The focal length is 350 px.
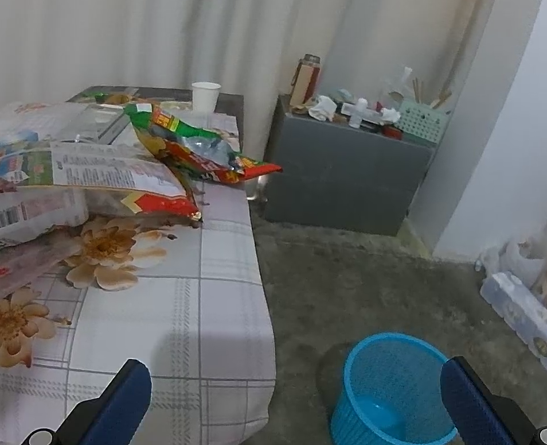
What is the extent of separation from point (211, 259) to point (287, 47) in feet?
3.37

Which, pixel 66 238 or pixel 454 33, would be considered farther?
pixel 454 33

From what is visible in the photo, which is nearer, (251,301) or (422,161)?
(251,301)

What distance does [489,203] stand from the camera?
1.24 m

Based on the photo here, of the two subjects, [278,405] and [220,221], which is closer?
[220,221]

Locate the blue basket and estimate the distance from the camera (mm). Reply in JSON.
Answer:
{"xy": [391, 398], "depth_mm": 733}

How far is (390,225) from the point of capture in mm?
1381

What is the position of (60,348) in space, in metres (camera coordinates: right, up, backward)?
(-0.179, -0.096, -0.242)

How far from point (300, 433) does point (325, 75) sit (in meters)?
1.26

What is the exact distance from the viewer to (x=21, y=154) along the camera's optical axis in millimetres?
304

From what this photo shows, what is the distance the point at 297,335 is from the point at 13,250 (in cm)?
73.6

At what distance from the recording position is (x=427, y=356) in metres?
0.66

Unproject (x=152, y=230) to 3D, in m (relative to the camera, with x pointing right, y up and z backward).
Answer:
(-0.139, -0.006, -0.392)

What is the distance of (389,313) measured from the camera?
40.66 inches

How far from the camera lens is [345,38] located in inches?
49.60

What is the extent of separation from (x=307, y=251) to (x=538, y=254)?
42.23 inches

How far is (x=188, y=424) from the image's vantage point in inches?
9.48

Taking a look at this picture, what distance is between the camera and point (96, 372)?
233 millimetres
